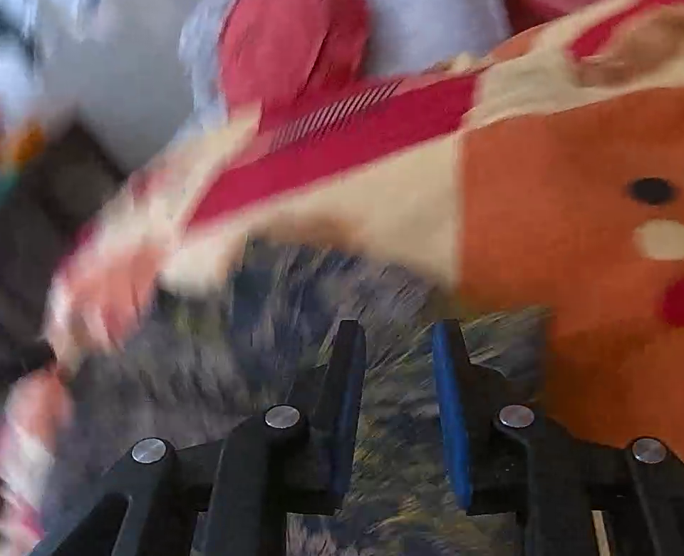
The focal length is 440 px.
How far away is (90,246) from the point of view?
0.657 metres

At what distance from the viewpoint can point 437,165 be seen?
28.4cm

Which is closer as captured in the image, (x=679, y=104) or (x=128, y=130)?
(x=679, y=104)

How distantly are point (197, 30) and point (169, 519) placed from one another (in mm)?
1139

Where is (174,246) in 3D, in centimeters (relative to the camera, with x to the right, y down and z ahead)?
(-17.9, -2.9, 44.3)

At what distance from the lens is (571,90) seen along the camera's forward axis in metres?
0.286

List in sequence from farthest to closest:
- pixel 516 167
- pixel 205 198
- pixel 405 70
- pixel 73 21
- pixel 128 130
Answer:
1. pixel 128 130
2. pixel 73 21
3. pixel 405 70
4. pixel 205 198
5. pixel 516 167

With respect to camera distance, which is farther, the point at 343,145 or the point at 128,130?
the point at 128,130

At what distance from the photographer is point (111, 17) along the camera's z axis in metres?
1.249

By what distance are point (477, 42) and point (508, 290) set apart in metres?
0.557

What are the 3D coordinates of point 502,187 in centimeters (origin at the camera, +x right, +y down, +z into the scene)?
(9.6, -5.3, 24.9)

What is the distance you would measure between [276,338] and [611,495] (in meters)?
0.239

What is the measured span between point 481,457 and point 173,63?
1648 millimetres

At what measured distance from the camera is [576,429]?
0.584 feet

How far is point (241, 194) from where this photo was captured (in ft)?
1.374

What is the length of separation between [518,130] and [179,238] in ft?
1.143

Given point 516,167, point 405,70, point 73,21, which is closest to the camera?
point 516,167

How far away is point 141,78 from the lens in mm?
1452

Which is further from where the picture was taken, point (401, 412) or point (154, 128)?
point (154, 128)

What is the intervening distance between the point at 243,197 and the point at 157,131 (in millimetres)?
1502

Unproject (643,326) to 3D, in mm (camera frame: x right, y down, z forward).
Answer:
(141, 28, 173)

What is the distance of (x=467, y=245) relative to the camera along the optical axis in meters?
0.247

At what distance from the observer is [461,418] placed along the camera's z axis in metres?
0.084
